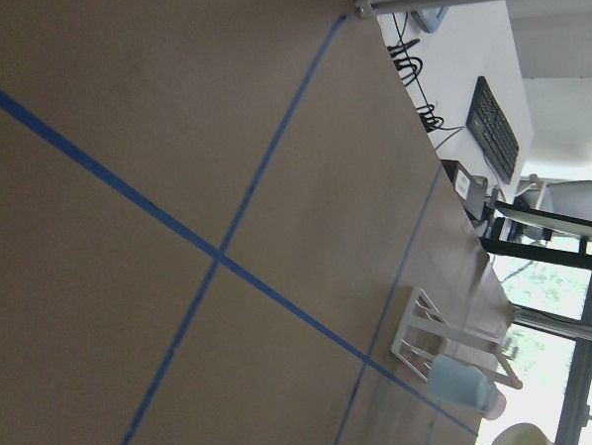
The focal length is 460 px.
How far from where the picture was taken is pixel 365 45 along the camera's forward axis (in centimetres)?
59.9

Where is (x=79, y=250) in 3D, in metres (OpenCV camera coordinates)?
(-0.172, 0.022, 0.369)

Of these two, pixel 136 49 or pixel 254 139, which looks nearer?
pixel 136 49

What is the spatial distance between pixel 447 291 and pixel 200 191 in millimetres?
520

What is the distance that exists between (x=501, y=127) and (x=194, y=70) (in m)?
0.93

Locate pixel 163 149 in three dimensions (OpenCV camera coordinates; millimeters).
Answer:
(-118, -66, 414)

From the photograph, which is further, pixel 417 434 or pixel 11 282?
pixel 417 434

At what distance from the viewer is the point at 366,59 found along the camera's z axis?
603 mm

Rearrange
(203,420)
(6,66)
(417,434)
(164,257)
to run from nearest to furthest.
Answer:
1. (6,66)
2. (164,257)
3. (203,420)
4. (417,434)

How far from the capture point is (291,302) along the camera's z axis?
533 mm

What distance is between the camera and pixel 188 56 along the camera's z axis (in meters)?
0.43

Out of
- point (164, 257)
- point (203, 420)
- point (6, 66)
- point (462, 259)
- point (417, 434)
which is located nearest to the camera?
point (6, 66)

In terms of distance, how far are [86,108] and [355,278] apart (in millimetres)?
384

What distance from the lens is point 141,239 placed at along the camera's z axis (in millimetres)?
403

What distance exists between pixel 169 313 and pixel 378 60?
42.4cm

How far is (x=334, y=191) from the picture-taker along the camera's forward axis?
0.57m

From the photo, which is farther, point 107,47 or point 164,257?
point 164,257

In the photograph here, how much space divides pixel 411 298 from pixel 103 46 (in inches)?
21.22

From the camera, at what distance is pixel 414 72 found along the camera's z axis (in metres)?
0.84

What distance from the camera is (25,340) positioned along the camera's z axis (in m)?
0.34

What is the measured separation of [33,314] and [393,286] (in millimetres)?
472

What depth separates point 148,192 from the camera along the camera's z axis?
405 millimetres

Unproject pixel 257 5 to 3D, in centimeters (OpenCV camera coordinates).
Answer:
(-3.9, -22.4, 47.6)
